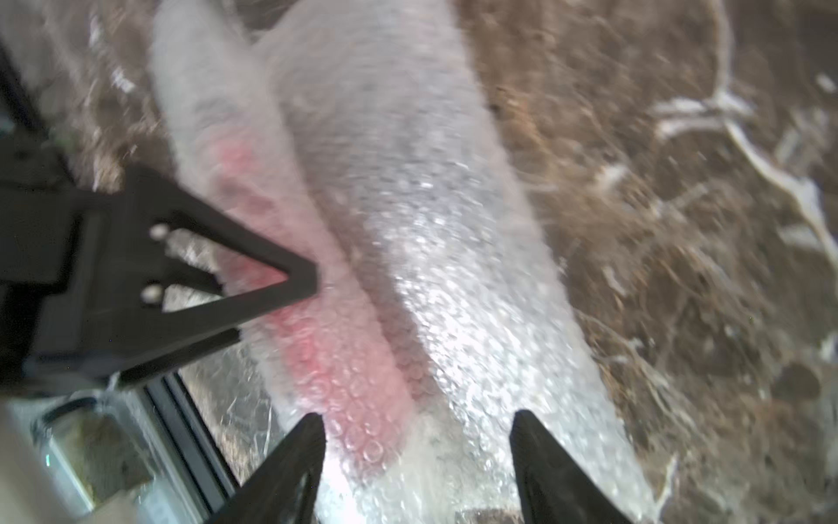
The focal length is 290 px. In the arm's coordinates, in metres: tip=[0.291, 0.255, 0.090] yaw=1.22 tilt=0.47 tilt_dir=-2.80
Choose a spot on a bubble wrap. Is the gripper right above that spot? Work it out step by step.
Bubble wrap: pixel (431, 228)
Spot straight below the gripper: (461, 339)
Offset right in the image ≈ -0.019 m
Offset up in the image ≈ 0.059 m
Image right, in the arm's axes = (cos(yaw), sin(yaw)) = (cos(1.22), sin(1.22)) = (0.344, 0.939)
Image up, in the arm's axes = (-sin(yaw), cos(yaw)) = (-0.939, 0.344)
Move = offset right × image right + offset up × image up = -0.019 × (0.344, 0.939) + 0.059 × (-0.939, 0.344) = (-0.062, 0.002) m
Target = tip + move = (0.291, 0.255) + (-0.062, 0.002) = (0.229, 0.257) m
Length of the move = √((-0.062)² + 0.002²) = 0.062 m
Lined up (within 0.02 m)? 0.062 ≥ 0.02, so no
